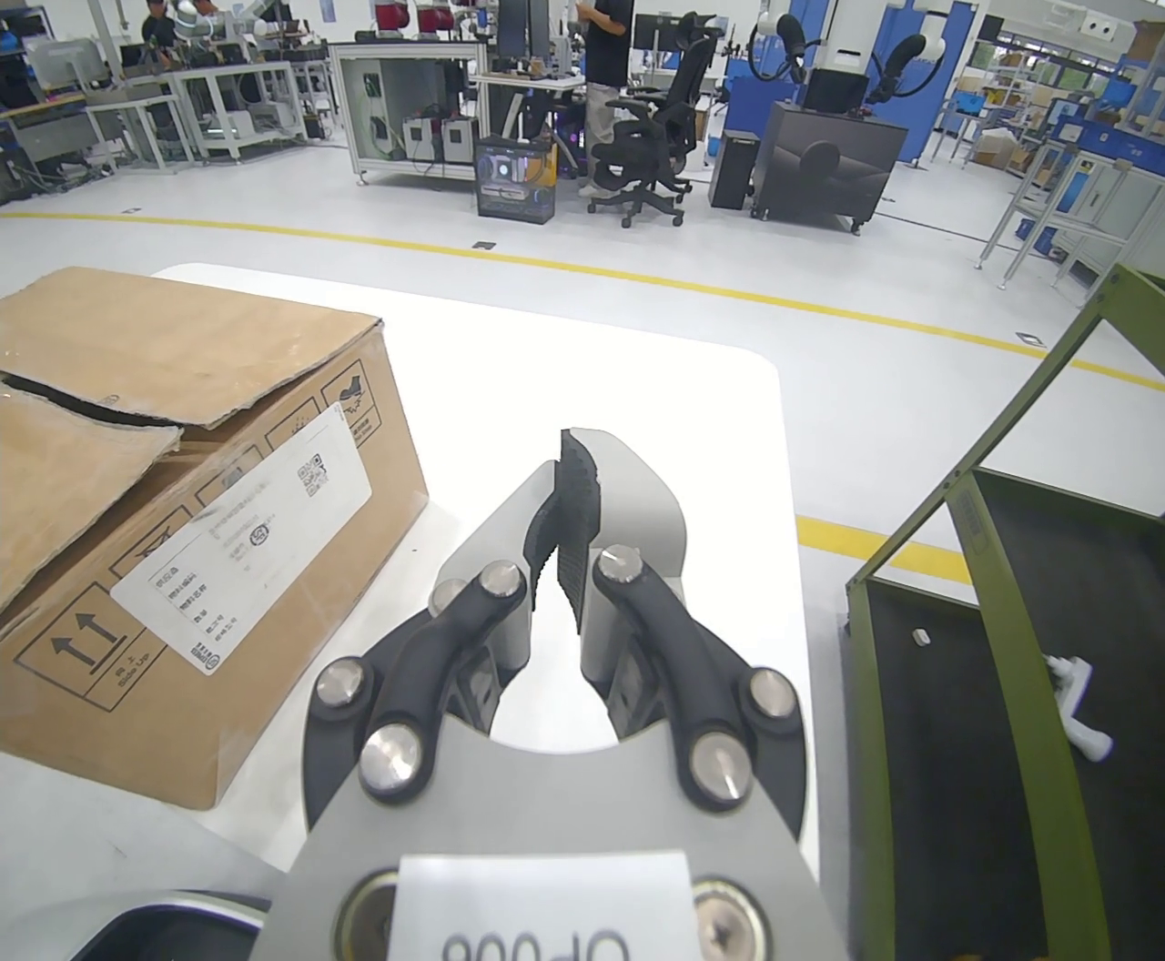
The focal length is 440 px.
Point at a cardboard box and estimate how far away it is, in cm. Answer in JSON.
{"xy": [207, 455], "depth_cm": 17.6}
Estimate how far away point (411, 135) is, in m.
2.939
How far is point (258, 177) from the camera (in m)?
3.306
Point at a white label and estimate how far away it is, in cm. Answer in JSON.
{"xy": [207, 585], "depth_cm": 18.7}
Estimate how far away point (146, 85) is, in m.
3.011
